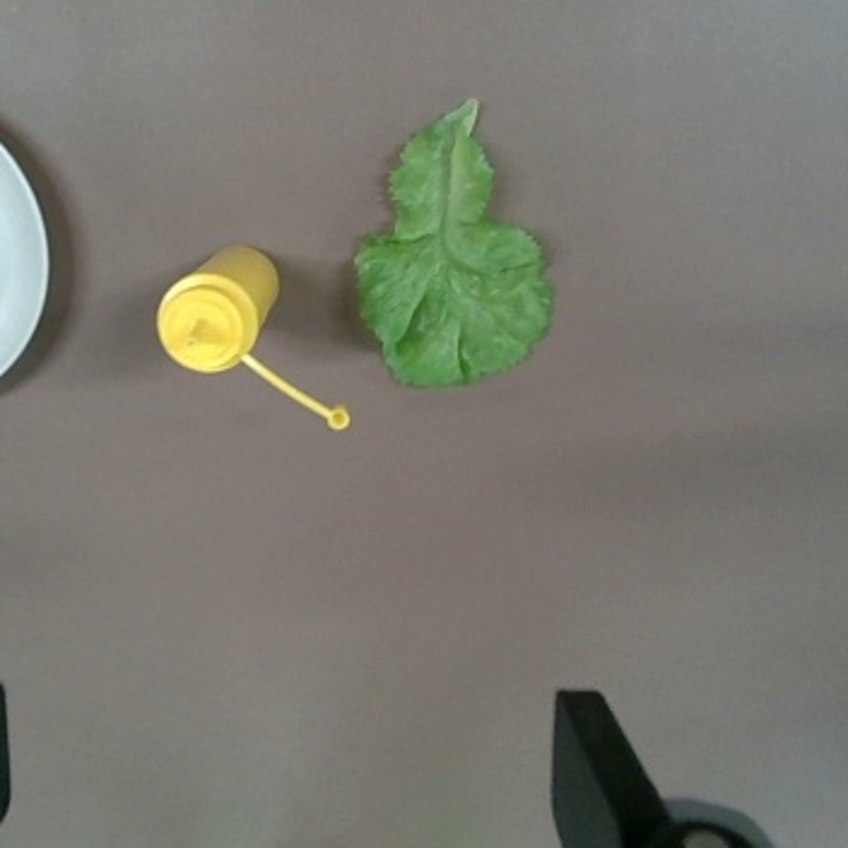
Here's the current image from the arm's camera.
**Printed on a clear overhead transparency and flipped over, which side of the green lettuce leaf would the yellow plastic squeeze bottle at (213,314) show up on, right or left?**
right

**In the camera image, which way does the gripper travel when it goes straight from the yellow plastic squeeze bottle at (213,314) over to the green lettuce leaf: right or left?**
right

